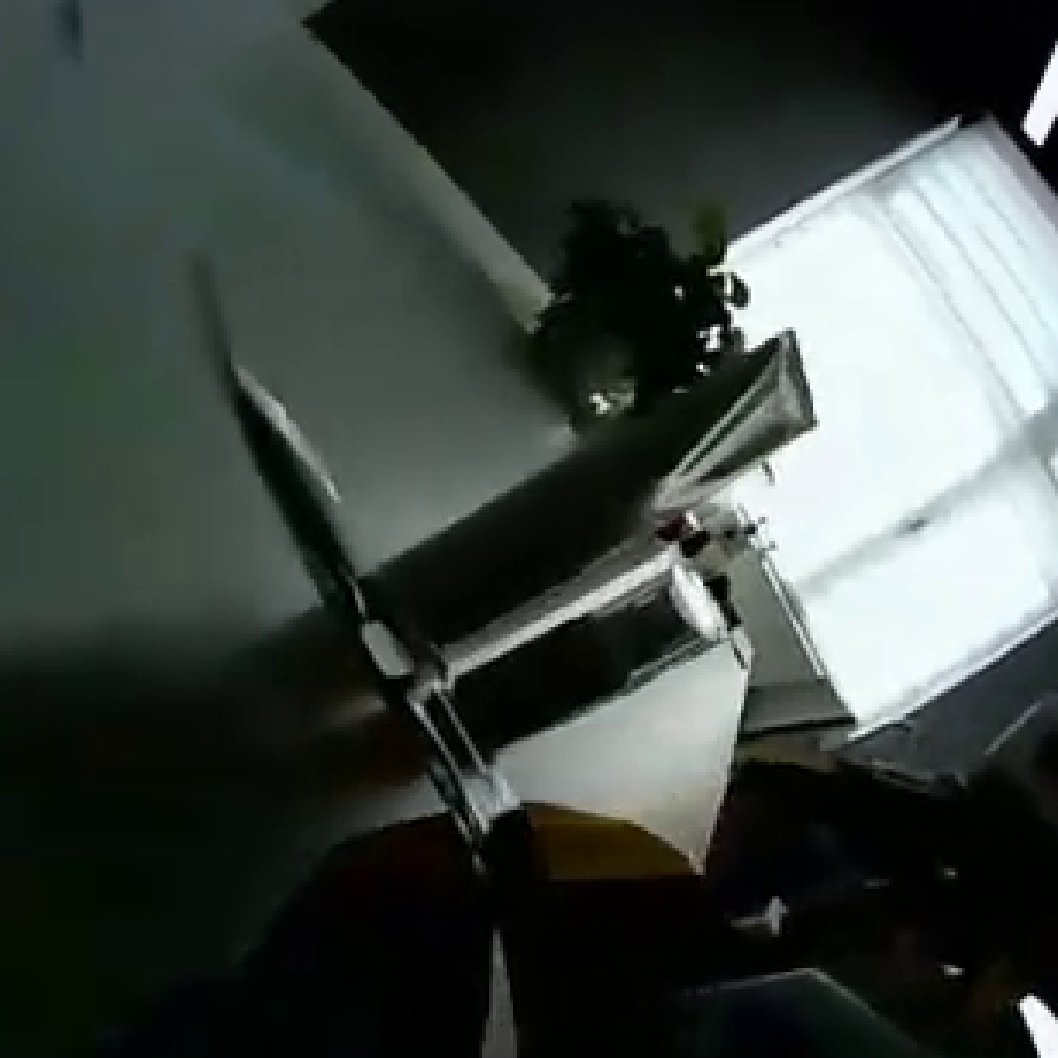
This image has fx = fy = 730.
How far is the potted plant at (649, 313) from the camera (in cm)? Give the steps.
True size ≈ 28.5 cm
Opposite edges: (544, 307), (733, 318)
Size in the image = sqrt((733 - 544)^2 + (318 - 307)^2) = 189 px
Distance = focal length * true size / size in the image = 730 * 28.5 / 189 = 110.1 cm
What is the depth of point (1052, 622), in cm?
192.8
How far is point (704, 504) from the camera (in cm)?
23.0
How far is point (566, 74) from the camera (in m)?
2.62
